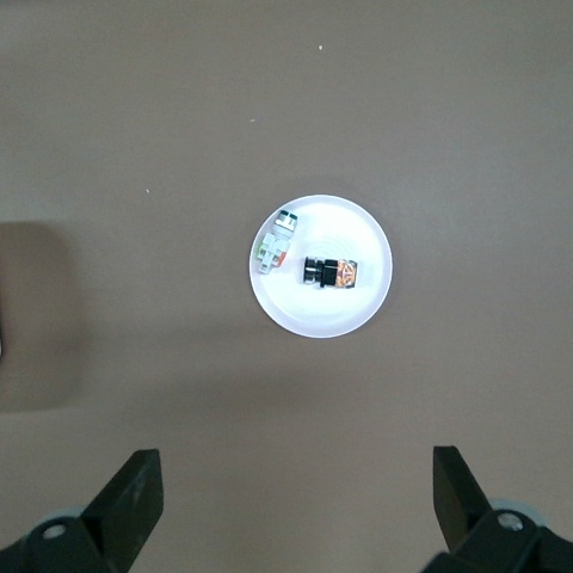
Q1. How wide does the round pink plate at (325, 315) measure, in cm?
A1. 18.7 cm

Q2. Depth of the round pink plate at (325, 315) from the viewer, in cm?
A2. 61.7 cm

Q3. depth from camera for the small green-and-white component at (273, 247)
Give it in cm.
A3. 57.9 cm

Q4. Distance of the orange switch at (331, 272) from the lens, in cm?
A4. 58.8 cm

